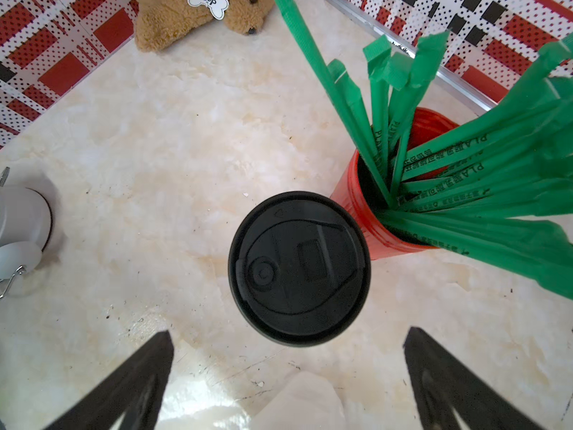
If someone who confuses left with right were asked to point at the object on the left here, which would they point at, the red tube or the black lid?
the red tube
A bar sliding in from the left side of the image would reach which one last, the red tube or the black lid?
the red tube
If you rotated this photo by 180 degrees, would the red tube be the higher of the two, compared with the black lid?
no
